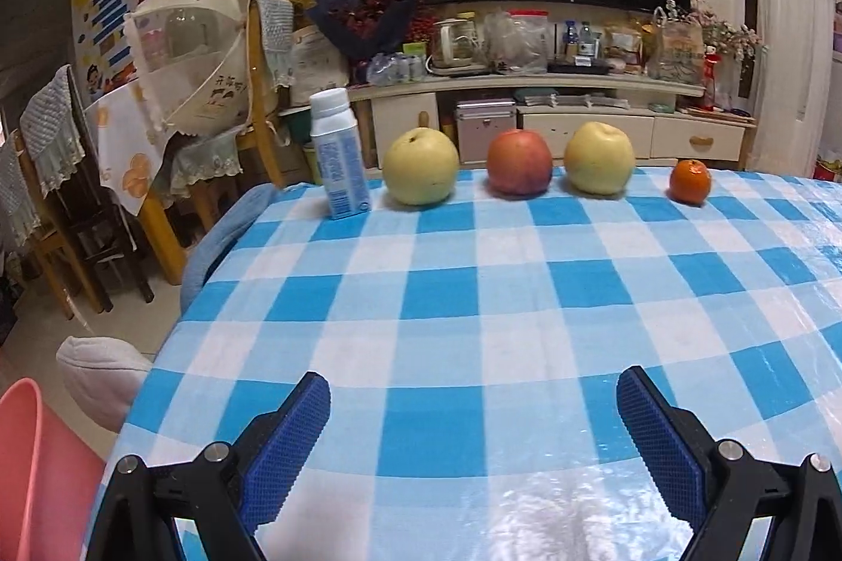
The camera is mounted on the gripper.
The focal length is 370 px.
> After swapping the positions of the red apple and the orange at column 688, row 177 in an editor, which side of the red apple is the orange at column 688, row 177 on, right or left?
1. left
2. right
1. left
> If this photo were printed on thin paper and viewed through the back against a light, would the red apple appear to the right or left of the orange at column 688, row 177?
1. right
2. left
1. right
